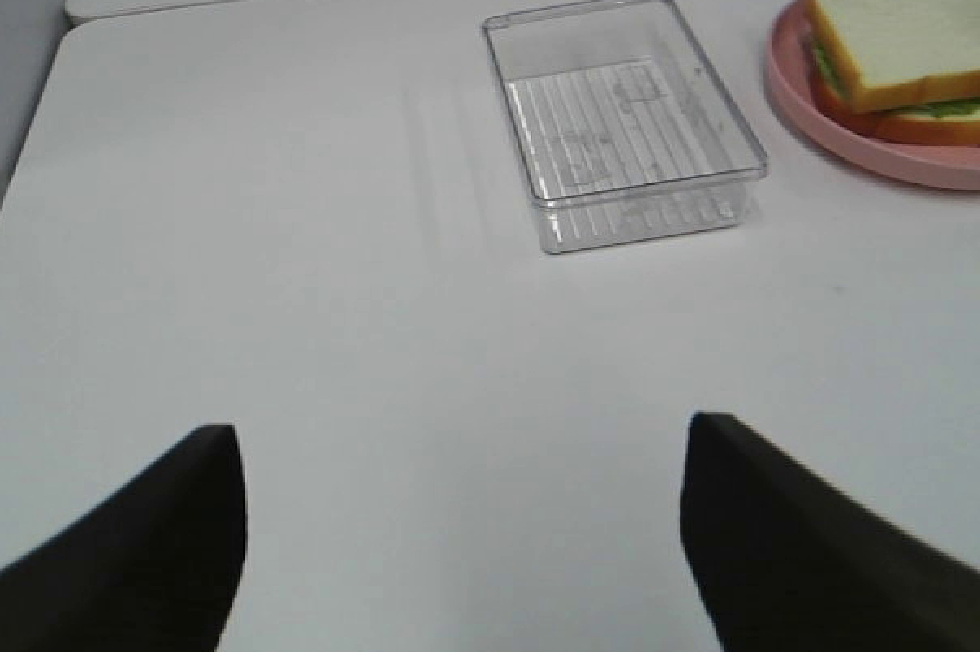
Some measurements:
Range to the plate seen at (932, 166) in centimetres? about 47 centimetres
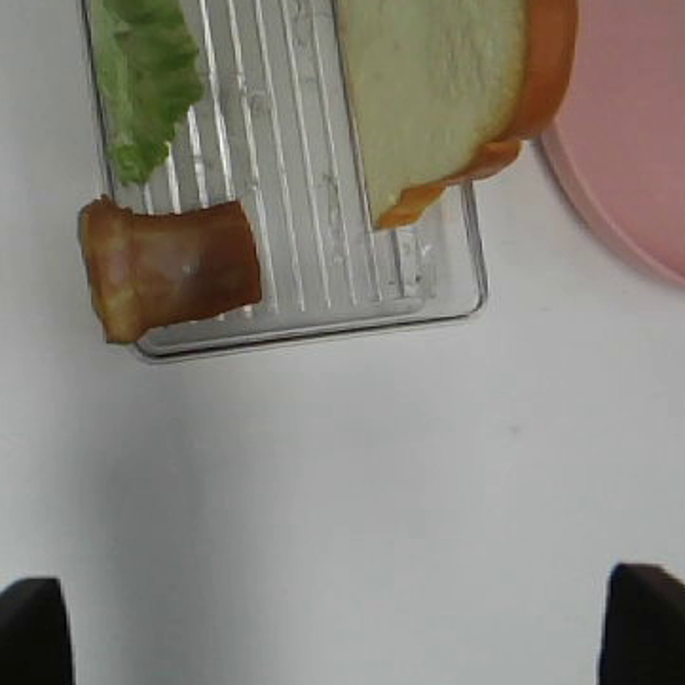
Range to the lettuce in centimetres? about 36 centimetres
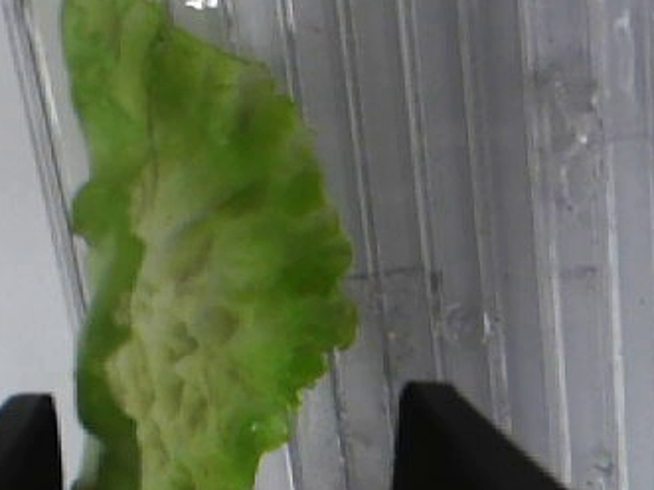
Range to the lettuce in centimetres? about 19 centimetres
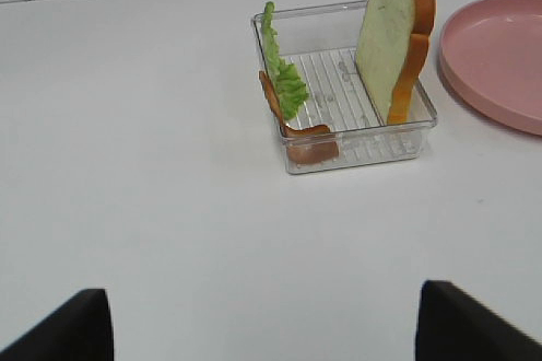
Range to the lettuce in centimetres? about 54 centimetres
